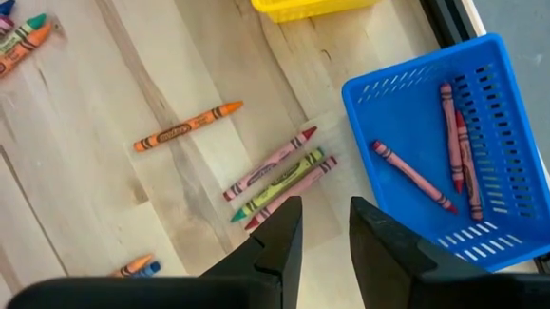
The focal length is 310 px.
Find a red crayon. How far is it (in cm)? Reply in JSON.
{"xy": [463, 134], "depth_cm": 25.0}
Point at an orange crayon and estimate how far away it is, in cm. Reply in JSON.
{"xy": [205, 119], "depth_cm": 24.3}
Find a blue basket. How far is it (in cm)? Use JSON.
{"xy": [391, 97], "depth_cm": 25.3}
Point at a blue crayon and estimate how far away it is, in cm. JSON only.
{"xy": [150, 269], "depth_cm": 24.6}
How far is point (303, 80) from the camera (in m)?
0.25
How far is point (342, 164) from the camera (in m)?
0.26
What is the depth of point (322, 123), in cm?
25.5
